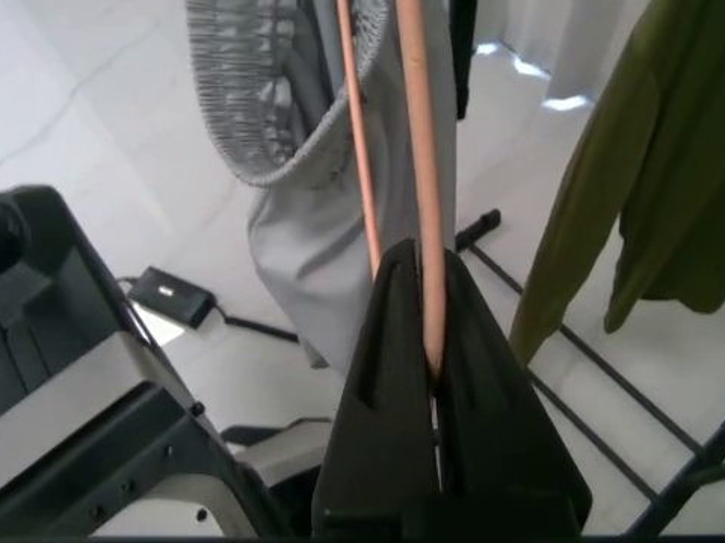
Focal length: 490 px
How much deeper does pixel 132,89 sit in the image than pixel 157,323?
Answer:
508 mm.
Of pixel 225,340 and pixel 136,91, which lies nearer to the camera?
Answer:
Pixel 225,340.
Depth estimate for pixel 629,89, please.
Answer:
441 mm.
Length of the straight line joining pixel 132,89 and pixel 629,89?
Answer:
1736 mm.
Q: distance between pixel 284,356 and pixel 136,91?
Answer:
1181 mm.
